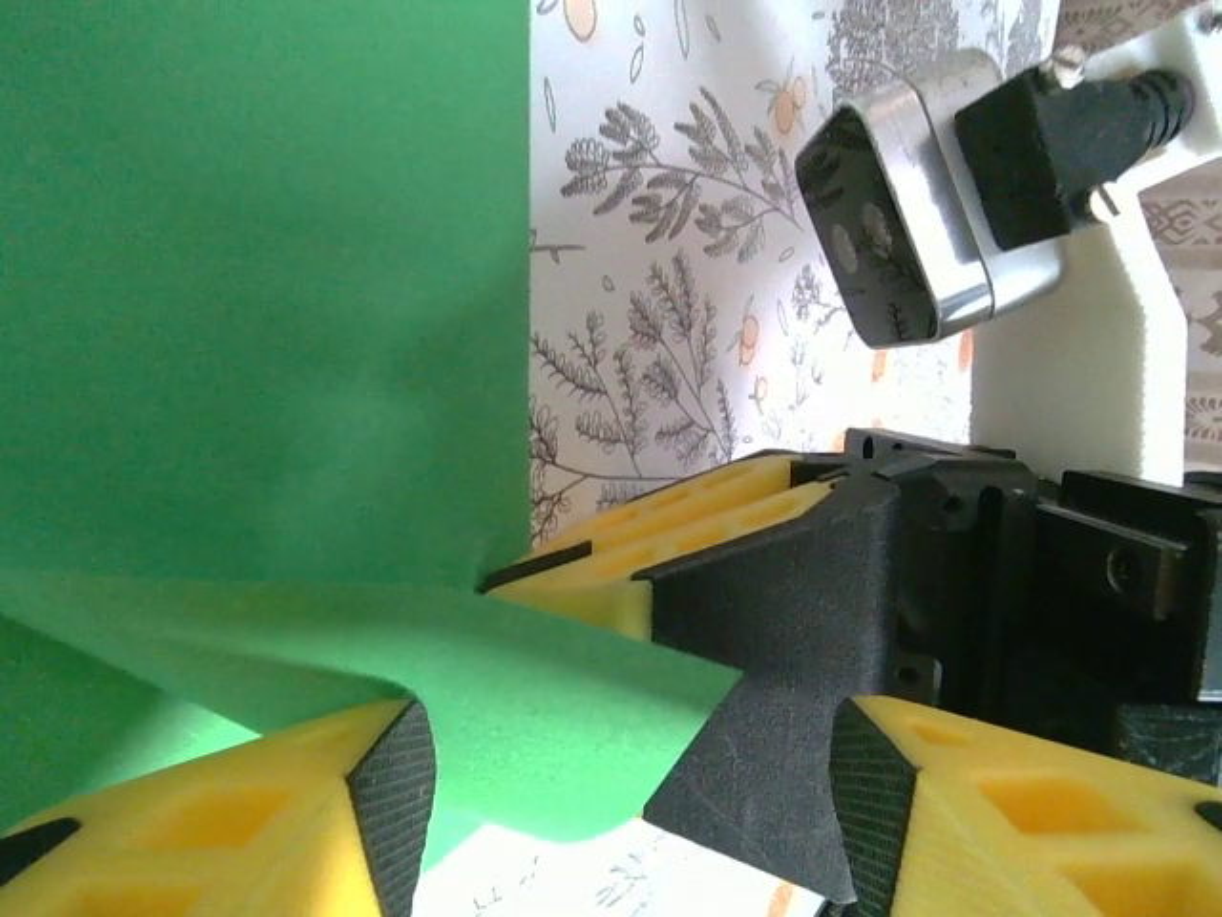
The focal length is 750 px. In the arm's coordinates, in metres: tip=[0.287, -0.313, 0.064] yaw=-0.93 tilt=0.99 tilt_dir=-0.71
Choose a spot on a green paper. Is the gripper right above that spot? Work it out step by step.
Green paper: pixel (562, 717)
Spot straight below the gripper: (627, 730)
Gap right in the picture ≈ -0.001 m
Gap up in the picture ≈ 0.000 m
Picture right, in the arm's axes = (cos(yaw), sin(yaw)) = (cos(-0.93), sin(-0.93)) = (0.598, -0.802)
Picture up, in the arm's axes = (-sin(yaw), cos(yaw)) = (0.802, 0.598)
Move = gap right × picture right + gap up × picture up = -0.001 × (0.598, -0.802) + 0.000 × (0.802, 0.598) = (-0.001, 0.001) m
Goal = tip + move = (0.287, -0.313) + (-0.001, 0.001) = (0.286, -0.312) m
Distance to move = √((-0.001)² + 0.001²) = 0.001 m
Lined up (within 0.02 m)? 0.001 < 0.02, so yes
